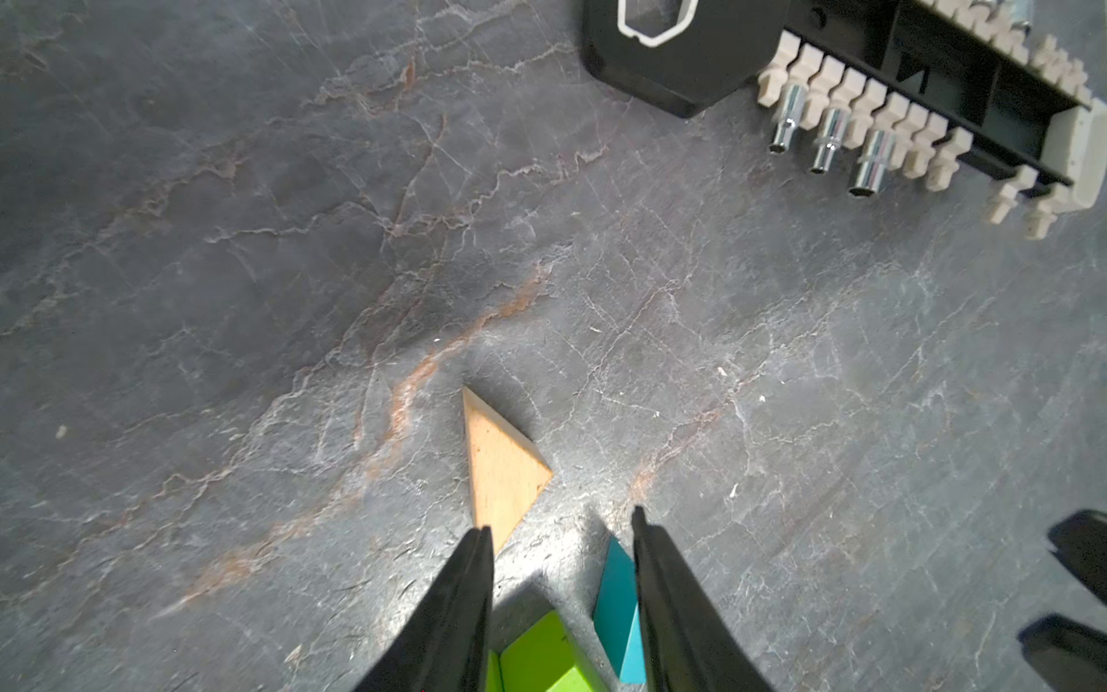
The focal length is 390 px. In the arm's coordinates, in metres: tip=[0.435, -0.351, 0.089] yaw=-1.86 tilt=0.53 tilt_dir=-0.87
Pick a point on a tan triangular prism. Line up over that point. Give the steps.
Tan triangular prism: pixel (509, 472)
Going straight down, the gripper lands at: (519, 482)
Error right in the picture ≈ -0.003 m
Error up in the picture ≈ 0.004 m
Picture right, in the arm's axes = (cos(yaw), sin(yaw)) = (cos(-1.86), sin(-1.86)) = (-0.285, -0.958)
Picture up, in the arm's axes = (-sin(yaw), cos(yaw)) = (0.958, -0.285)
Move = error right * picture right + error up * picture up = -0.003 * (-0.285, -0.958) + 0.004 * (0.958, -0.285) = (0.005, 0.002) m
Goal = tip + move = (0.435, -0.351) + (0.005, 0.002) = (0.440, -0.349) m
Distance to move = sqrt(0.005^2 + 0.002^2) = 0.005 m
Lined up before the move (within 0.02 m)? 0.005 < 0.02, so yes
